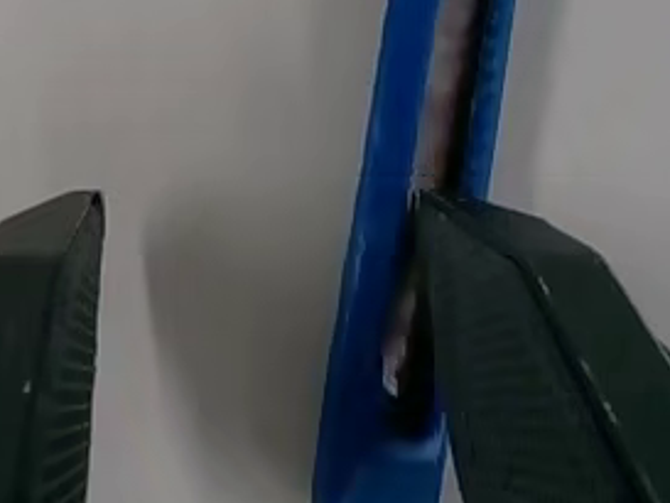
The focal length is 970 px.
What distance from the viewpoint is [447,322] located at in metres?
0.104

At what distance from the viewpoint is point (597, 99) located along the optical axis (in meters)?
0.106

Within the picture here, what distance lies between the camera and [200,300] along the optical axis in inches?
4.09

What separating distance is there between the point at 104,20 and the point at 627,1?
0.057 metres

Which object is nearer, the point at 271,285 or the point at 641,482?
the point at 641,482

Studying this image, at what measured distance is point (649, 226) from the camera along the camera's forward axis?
103 mm

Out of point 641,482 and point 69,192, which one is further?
point 69,192

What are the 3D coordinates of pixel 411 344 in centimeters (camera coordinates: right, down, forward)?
(0.8, 1.0, 10.5)

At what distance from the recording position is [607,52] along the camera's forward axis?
10.7 centimetres

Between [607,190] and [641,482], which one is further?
[607,190]

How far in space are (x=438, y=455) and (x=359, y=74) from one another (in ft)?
0.132

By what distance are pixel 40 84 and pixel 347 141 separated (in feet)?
0.115

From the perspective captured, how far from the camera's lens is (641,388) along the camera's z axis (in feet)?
0.229

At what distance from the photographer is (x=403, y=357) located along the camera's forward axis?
0.342 feet

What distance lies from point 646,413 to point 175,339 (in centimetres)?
5.1

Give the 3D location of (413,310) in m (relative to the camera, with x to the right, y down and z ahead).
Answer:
(0.008, 0.006, 0.106)

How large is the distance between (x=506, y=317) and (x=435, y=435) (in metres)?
0.021

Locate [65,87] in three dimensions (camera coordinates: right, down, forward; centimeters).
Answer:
(-3.0, -1.8, 10.6)

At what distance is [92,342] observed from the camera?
10.6 centimetres

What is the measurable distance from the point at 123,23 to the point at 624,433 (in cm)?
6.9

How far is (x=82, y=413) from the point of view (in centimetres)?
9.6
